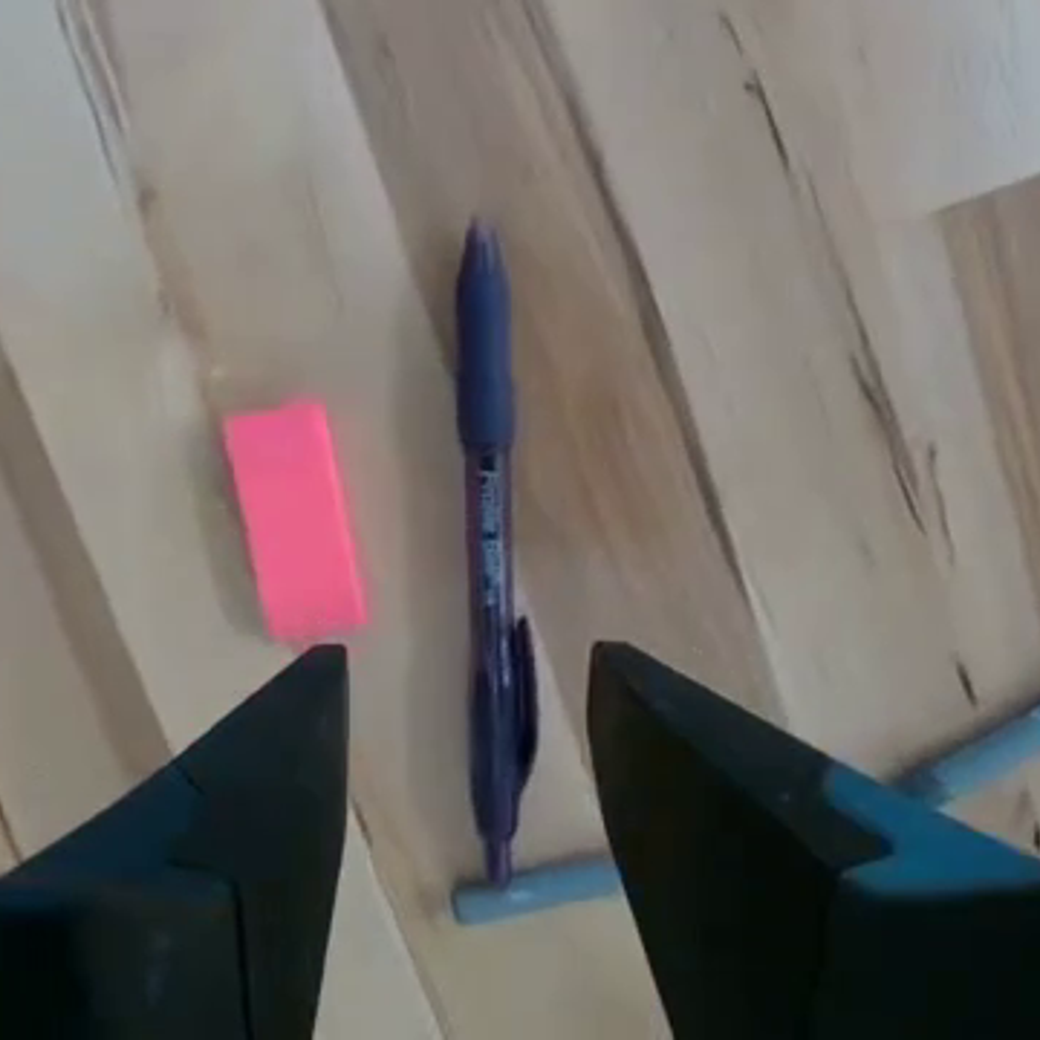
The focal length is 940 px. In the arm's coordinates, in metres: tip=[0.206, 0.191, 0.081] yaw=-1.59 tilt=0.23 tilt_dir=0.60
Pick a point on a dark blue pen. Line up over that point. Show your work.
Dark blue pen: at (504, 703)
Going straight down, the gripper lands at: (502, 541)
Offset right in the picture ≈ 0.001 m
Offset up in the picture ≈ -0.035 m
Picture right, in the arm's axes = (cos(yaw), sin(yaw)) = (cos(-1.59), sin(-1.59)) = (-0.019, -1.000)
Picture up, in the arm's axes = (-sin(yaw), cos(yaw)) = (1.000, -0.019)
Move = offset right × picture right + offset up × picture up = 0.001 × (-0.019, -1.000) + (-0.035) × (1.000, -0.019) = (-0.035, 0.000) m
Goal = tip + move = (0.206, 0.191) + (-0.035, 0.000) = (0.171, 0.191) m
Length of the move = √((-0.035)² + 0.000²) = 0.035 m
Lined up before moving (within 0.02 m)? 0.035 ≥ 0.02, so no
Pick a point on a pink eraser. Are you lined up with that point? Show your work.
Pink eraser: at (278, 443)
Going straight down, the gripper lands at: (502, 541)
Offset right in the picture ≈ -0.046 m
Offset up in the picture ≈ 0.020 m
Picture right, in the arm's axes = (cos(yaw), sin(yaw)) = (cos(-1.59), sin(-1.59)) = (-0.019, -1.000)
Picture up, in the arm's axes = (-sin(yaw), cos(yaw)) = (1.000, -0.019)
Move = offset right × picture right + offset up × picture up = -0.046 × (-0.019, -1.000) + 0.020 × (1.000, -0.019) = (0.021, 0.046) m
Goal = tip + move = (0.206, 0.191) + (0.021, 0.046) = (0.227, 0.237) m
Length of the move = √(0.021² + 0.046²) = 0.051 m
Lined up (within 0.02 m)? 0.051 ≥ 0.02, so no
